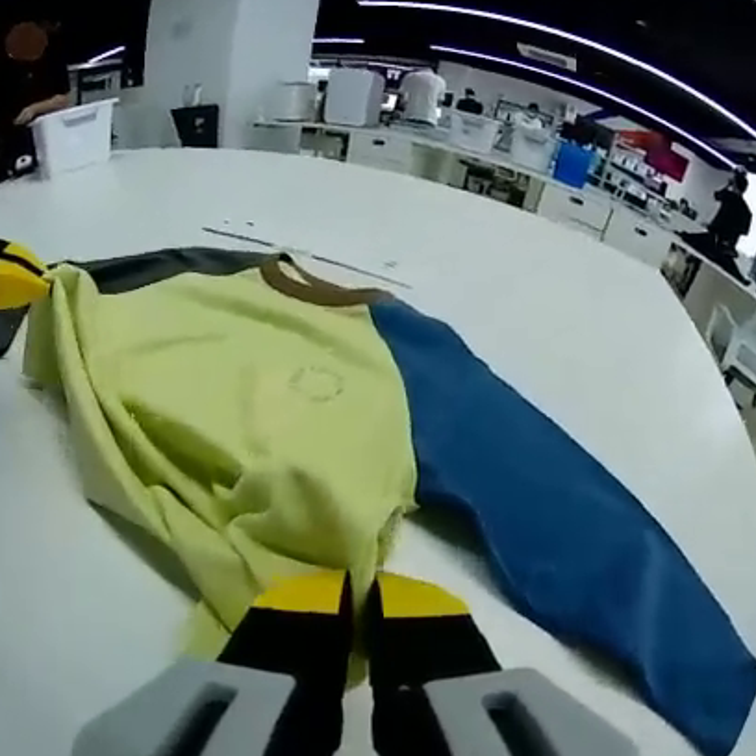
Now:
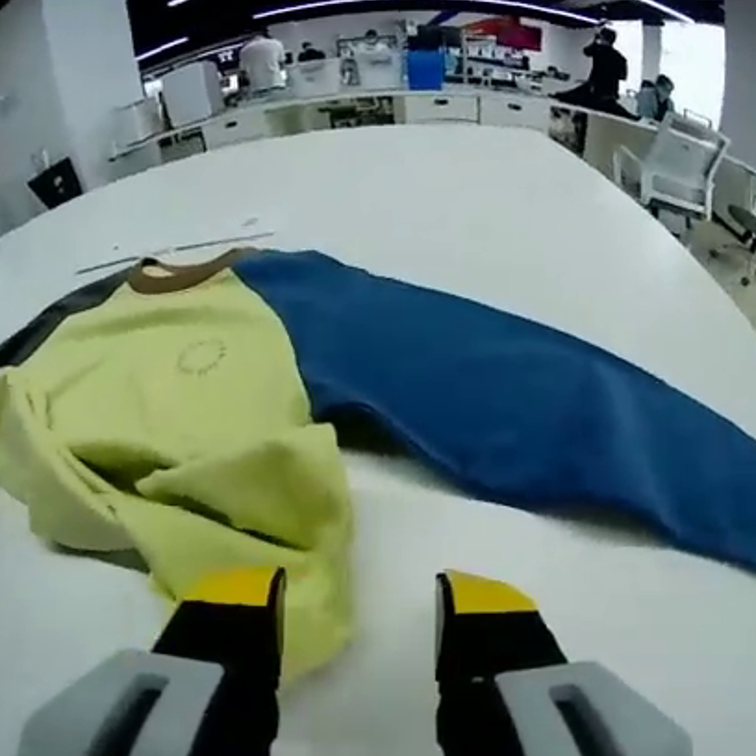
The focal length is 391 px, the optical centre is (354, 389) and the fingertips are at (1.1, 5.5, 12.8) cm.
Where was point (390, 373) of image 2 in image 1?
[487, 477]
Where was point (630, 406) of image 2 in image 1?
[658, 575]
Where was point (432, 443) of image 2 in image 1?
[501, 553]
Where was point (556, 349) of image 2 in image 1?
[621, 506]
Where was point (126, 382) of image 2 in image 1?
[234, 372]
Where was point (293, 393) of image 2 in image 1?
[404, 465]
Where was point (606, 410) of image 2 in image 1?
[640, 572]
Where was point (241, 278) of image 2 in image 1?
[374, 321]
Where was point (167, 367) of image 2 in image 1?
[278, 378]
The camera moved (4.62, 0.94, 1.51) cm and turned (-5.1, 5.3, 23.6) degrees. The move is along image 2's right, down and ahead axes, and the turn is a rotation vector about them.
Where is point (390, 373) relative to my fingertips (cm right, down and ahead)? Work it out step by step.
In image 1: (487, 477)
Lens distortion: too large to triangulate
Estimated depth: about 20.0 cm
Right of the camera = (x - centre x) * depth / focal length = (390 - 354) * 20.0 / 391 = 1.8 cm
Down from the camera = (y - centre y) * depth / focal length = (373 - 389) * 20.0 / 391 = -0.8 cm
Offset = (right, down, depth) - fingertips = (1.8, -0.8, 20.0) - (1.1, 5.5, 12.8) = (0.7, -6.3, 7.2) cm
Between the fingers? no
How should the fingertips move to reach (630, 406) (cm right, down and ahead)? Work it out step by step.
In image 1: (658, 575)
Lens distortion: too large to triangulate
Estimated depth: about 16.6 cm
Right of the camera: about 14.4 cm
Down from the camera: about 0.9 cm
Offset = (right, down, depth) - fingertips = (14.4, 0.9, 16.6) - (1.1, 5.5, 12.8) = (13.3, -4.6, 3.8) cm
Between the fingers? no
